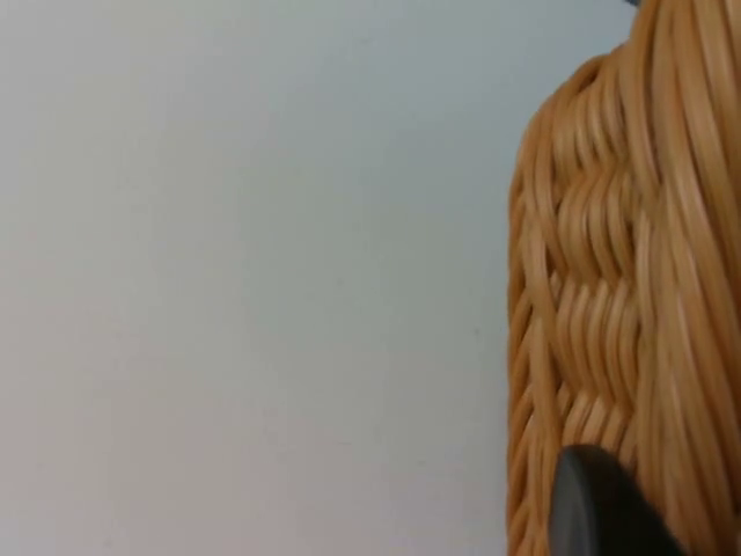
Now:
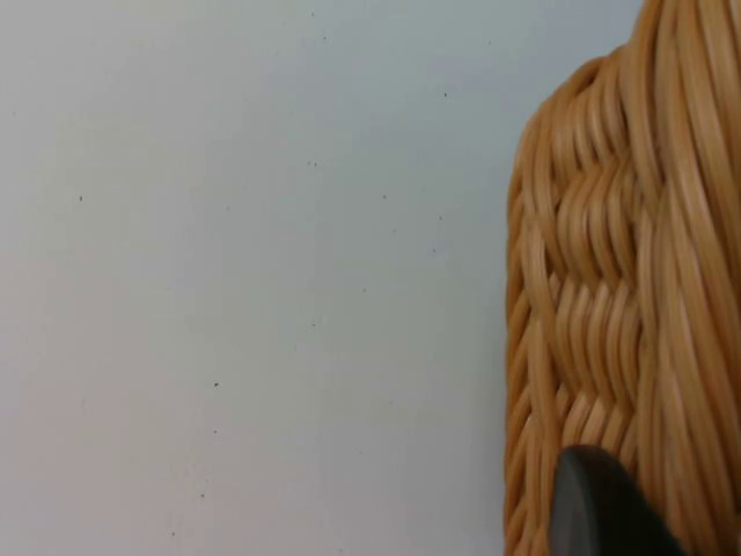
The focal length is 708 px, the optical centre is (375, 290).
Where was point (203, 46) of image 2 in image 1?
[209, 347]
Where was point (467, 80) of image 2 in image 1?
[483, 319]
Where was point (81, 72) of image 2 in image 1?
[81, 407]
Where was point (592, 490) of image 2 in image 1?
on the gripper
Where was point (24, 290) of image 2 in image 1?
out of view
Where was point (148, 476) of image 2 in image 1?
out of view
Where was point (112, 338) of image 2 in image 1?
out of view
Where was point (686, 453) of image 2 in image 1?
on the gripper
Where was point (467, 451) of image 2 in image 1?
out of view
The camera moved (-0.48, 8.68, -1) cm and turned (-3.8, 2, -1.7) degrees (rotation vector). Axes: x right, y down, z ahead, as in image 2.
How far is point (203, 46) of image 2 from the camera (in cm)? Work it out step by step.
In image 1: (209, 347)
Lens distortion: small
Without the rotation = (209, 347) rotated by (3.8, -2, 1.7) degrees = (182, 295)
Disparity in y = 295 − 46 = 249 px
Pixels from centre = 295 − 290 = 5 px
Depth = (focal length × move down − pixels from centre × move ahead) / disparity = (708 × 8.68 − 5 × (-1)) / 249 = (6145.44 − (-5)) / 249 = 6150.44 / 249 = 24.7 cm
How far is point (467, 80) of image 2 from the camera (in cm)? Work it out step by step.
In image 1: (483, 319)
Lens distortion: small
Without the rotation = (483, 319) rotated by (3.8, -2, 1.7) degrees = (458, 275)
Disparity in y = 275 − 80 = 195 px
Pixels from centre = 275 − 290 = -15 px
Depth = (focal length × move down − pixels from centre × move ahead) / disparity = (708 × 8.68 − (-15) × (-1)) / 195 = (6145.44 − 15) / 195 = 6130.44 / 195 = 31.4 cm
